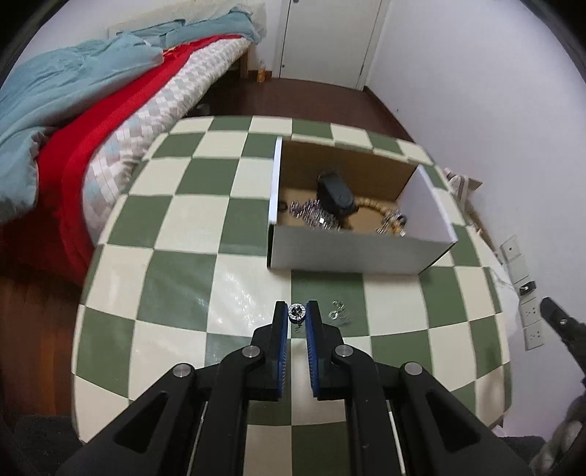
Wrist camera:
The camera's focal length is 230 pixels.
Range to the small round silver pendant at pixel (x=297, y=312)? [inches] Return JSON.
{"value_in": 5}
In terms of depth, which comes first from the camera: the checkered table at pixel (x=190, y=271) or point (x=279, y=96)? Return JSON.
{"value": "checkered table at pixel (x=190, y=271)"}
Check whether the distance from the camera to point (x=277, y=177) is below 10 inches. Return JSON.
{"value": true}
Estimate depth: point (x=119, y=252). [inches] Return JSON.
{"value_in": 8}
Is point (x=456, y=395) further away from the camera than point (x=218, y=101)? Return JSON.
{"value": false}
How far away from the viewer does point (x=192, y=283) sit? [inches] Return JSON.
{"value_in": 8}
